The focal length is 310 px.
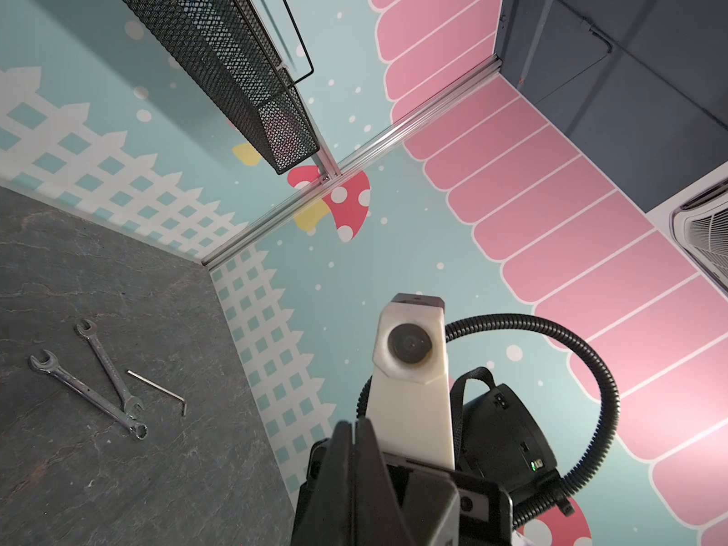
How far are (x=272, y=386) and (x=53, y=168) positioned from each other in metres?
0.58

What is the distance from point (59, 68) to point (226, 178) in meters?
0.31

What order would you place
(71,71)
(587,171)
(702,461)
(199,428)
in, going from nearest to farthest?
(71,71), (199,428), (702,461), (587,171)

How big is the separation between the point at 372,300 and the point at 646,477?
1.925 ft

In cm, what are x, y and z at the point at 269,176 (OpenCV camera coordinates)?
(-23.5, -22.4, 73.6)

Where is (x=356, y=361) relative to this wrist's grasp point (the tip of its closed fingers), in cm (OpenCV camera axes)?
(-1.3, 14.6, 63.4)

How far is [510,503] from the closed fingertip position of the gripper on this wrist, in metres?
0.10

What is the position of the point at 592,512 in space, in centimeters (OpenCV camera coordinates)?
(41.3, 40.7, 58.6)

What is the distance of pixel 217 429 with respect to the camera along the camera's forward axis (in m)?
0.56

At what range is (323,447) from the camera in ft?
0.52

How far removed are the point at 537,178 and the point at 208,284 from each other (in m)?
0.85

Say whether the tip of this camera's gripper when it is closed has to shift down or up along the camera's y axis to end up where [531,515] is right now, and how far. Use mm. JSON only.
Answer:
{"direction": "down", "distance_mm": 89}

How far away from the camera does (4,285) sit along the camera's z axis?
0.35m

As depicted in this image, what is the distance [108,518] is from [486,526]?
423 millimetres

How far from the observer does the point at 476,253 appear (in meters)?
0.72

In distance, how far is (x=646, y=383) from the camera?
608mm

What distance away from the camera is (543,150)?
0.74 metres

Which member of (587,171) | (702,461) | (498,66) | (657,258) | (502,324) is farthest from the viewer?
(498,66)

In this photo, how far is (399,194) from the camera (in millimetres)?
801

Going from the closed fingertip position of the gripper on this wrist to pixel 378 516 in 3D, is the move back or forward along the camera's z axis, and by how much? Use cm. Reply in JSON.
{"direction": "back", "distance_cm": 3.4}

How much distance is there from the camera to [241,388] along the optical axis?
68.6 cm

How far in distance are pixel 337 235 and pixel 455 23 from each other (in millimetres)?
521

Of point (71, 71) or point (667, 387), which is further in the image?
point (667, 387)

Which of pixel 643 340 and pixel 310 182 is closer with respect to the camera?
pixel 643 340

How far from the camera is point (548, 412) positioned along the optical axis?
0.63 meters

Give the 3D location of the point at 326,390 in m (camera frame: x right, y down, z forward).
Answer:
(-0.091, 0.260, 0.730)

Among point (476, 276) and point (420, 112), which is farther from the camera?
point (420, 112)
